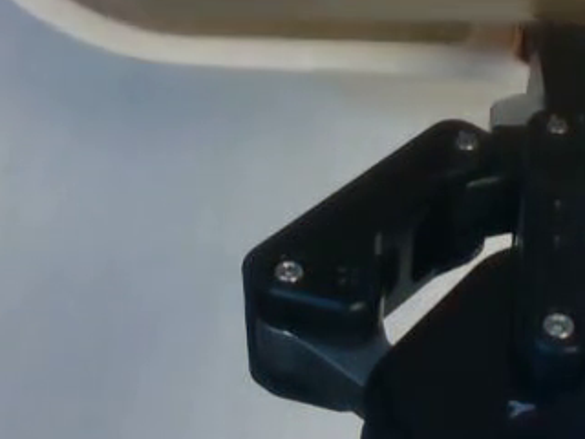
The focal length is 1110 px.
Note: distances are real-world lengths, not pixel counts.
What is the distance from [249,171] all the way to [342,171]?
0.123 ft

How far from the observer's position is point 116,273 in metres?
0.467

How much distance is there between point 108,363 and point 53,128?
3.98 inches

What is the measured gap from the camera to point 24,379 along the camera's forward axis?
0.484 meters

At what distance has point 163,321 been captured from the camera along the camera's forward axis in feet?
1.547

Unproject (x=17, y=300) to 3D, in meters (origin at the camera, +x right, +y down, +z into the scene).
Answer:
(-0.113, 0.034, 0.474)

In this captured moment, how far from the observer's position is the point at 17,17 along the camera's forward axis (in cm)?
43.9

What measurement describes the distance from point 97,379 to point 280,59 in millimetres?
237

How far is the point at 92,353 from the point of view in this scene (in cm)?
47.8

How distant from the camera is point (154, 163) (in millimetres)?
452

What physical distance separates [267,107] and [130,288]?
96mm

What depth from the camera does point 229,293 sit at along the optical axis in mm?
465

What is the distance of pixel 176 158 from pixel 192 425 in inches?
4.64

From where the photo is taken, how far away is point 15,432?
0.492m

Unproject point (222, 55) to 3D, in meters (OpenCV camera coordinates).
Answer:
(-0.018, -0.042, 0.288)

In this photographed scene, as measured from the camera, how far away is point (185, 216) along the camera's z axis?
0.457m

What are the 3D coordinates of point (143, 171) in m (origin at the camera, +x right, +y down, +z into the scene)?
(-0.059, -0.019, 0.453)
